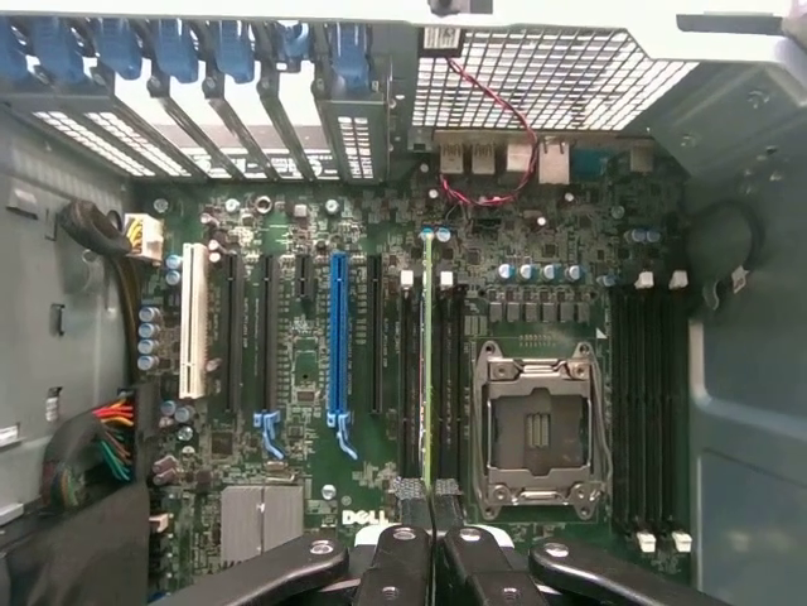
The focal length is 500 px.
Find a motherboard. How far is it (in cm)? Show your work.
Pixel: (346, 341)
Edge pixels: (154, 377), (680, 366)
Span in the image = √((680 - 154)² + (377 - 366)²) = 526 px
True span ≈ 30.9 cm
Distance from the camera = focal length · true span / span in the image = 500 · 30.9 / 526 = 29.4 cm
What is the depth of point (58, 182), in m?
0.226
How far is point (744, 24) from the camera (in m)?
0.166
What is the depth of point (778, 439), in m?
0.229
